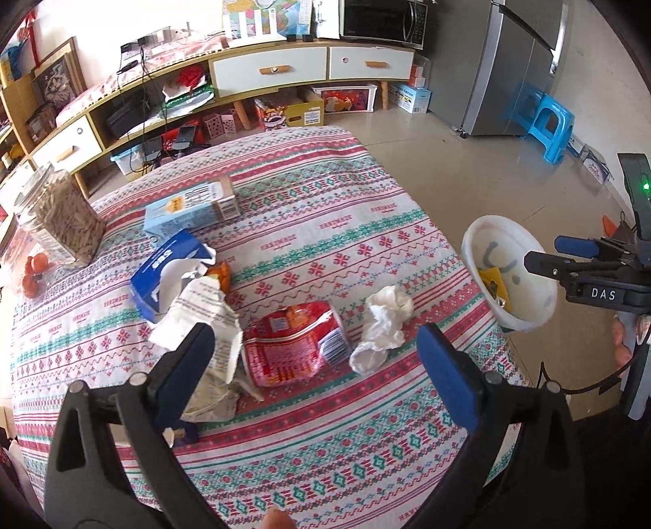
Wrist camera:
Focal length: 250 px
Tell me: the red snack wrapper at pixel <293, 346> or the TV cabinet at pixel <269, 69>, which is nearer the camera? The red snack wrapper
In the actual world, the point at <322, 132> is how far from the point at <229, 202> in inches? 9.7 in
What distance is the crumpled white tissue at pixel <383, 326> from the camera at in inches? 7.4 in
Could you estimate how far the blue tissue box at pixel <167, 269> is from the camera in inches? 8.8 in
Do you think the point at <234, 264> or the point at <411, 416> is closer to the camera? The point at <411, 416>
Say the depth of the light blue carton at pixel <191, 208>. Report lengths in inches. 10.2 in
Depth of the patterned table at pixel <326, 212> from the viewer in inches? 11.8 in
Find the depth of the point at <112, 337>. Report lengths in inches. 7.9 in
